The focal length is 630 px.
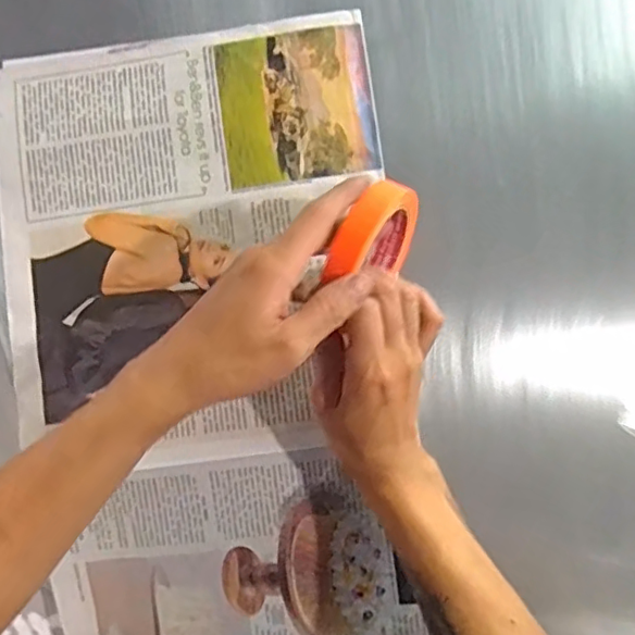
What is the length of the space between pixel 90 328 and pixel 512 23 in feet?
1.290

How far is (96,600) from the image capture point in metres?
0.480

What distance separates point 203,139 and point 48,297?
0.165 metres

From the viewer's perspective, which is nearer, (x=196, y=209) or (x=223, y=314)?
(x=223, y=314)

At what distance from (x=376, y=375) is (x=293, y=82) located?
0.238 meters

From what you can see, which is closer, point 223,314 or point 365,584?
point 223,314

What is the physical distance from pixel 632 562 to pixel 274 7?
0.495 meters

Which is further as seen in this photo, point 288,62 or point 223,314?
point 288,62

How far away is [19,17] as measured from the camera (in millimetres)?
489

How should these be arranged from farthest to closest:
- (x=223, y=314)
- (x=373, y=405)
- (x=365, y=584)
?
(x=365, y=584), (x=373, y=405), (x=223, y=314)

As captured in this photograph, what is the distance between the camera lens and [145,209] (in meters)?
0.470

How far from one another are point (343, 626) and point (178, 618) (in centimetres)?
12.5

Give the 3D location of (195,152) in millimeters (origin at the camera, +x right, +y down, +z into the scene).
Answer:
(-91, -123, 470)

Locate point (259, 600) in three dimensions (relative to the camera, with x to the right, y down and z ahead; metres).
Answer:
(-0.043, 0.210, 0.466)

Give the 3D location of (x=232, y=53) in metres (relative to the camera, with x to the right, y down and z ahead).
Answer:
(-0.064, -0.198, 0.472)

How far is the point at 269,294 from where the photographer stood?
0.322m

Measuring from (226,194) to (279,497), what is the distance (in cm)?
22.6

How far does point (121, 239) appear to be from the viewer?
1.545 ft

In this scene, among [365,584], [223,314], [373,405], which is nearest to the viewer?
[223,314]

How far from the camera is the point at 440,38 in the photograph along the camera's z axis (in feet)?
1.575

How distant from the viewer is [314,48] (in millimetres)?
470

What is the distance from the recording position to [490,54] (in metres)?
0.479

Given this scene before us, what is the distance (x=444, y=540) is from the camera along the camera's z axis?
0.388 m
